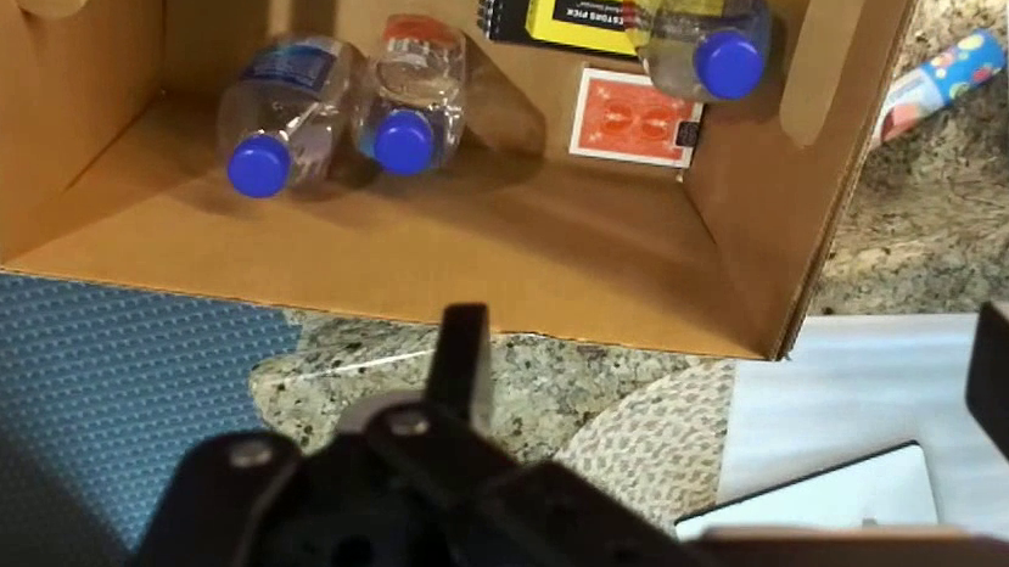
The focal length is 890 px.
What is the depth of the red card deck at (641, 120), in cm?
65.8
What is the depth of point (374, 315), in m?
0.435
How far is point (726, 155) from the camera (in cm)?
59.6
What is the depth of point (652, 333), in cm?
46.5
